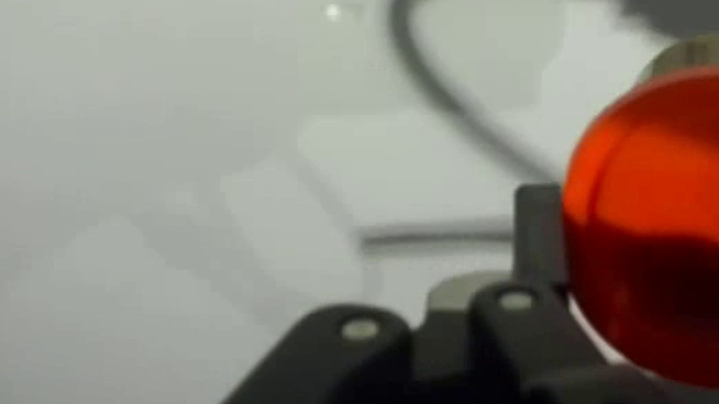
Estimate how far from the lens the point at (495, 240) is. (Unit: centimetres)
33.8 cm
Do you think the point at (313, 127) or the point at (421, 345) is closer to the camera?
the point at (421, 345)
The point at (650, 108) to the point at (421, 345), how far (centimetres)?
5.3 cm
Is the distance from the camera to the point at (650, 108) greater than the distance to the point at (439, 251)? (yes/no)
no
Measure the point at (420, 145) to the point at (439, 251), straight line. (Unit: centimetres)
3.9 cm
